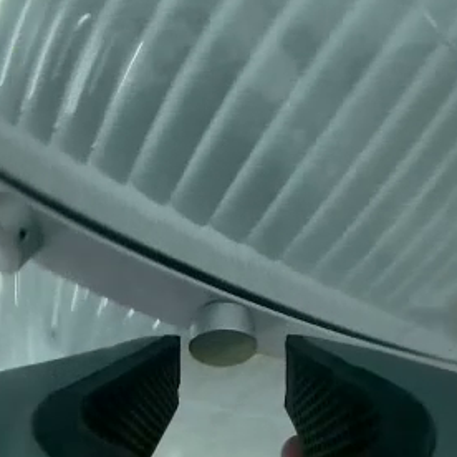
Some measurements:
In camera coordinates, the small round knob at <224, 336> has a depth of 9.5 cm.
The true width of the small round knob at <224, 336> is 2.7 cm.
